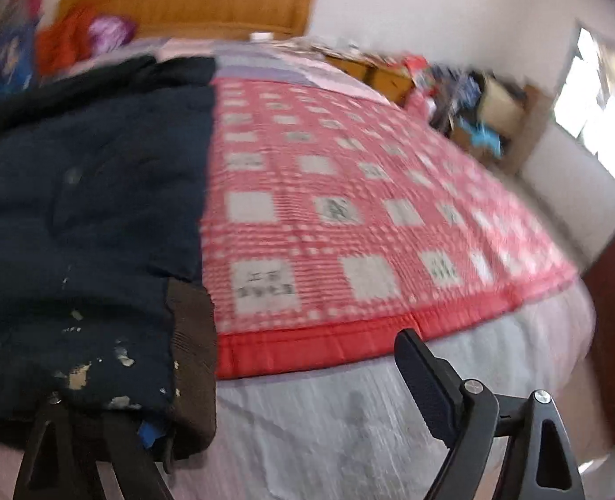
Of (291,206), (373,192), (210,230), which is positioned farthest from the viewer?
(373,192)

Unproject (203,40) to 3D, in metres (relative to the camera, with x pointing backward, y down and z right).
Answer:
(-1.368, -1.493, -0.728)

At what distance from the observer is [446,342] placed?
0.605 feet

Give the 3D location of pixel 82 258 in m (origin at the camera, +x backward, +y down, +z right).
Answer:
(-0.115, 0.005, -0.129)

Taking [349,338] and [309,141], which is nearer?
[349,338]

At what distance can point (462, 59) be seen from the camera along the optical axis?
206.3 centimetres

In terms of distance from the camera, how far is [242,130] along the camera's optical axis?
0.341m

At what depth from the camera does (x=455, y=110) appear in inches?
84.09

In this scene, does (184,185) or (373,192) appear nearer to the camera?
(184,185)

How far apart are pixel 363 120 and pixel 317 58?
1.180 meters

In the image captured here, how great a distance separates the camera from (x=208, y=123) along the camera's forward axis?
273 mm

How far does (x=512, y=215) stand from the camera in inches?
16.96

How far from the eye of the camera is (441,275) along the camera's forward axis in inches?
9.18

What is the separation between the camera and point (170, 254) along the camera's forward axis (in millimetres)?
139

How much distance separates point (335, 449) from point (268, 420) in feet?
0.134

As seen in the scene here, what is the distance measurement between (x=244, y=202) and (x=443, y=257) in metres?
0.203

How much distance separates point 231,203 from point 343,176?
14.4 centimetres

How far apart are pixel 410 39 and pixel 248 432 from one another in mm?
2913

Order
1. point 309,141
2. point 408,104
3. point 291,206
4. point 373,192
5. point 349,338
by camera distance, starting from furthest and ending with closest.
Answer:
point 408,104 → point 309,141 → point 373,192 → point 291,206 → point 349,338

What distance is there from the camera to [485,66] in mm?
2156

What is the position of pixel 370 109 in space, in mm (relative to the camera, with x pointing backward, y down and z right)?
(-637, -376, 168)

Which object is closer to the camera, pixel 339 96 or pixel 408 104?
pixel 339 96

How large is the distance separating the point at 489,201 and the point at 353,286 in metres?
0.408
